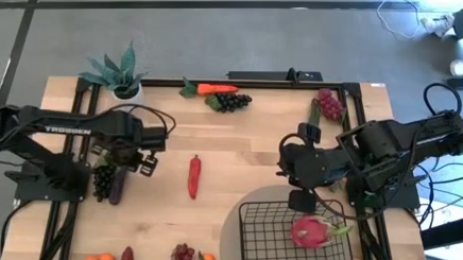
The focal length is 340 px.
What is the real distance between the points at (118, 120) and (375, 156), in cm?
52.0
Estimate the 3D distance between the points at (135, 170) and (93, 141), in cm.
13.4
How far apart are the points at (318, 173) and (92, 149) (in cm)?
60.2
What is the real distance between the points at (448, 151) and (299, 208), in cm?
32.9
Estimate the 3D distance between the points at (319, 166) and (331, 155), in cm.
2.7
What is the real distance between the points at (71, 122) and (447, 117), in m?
0.730
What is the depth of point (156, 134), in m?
0.821
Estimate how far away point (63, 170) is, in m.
0.896
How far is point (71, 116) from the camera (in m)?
0.714
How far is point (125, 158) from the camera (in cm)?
86.1
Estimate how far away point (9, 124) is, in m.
0.705
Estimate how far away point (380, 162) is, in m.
0.551
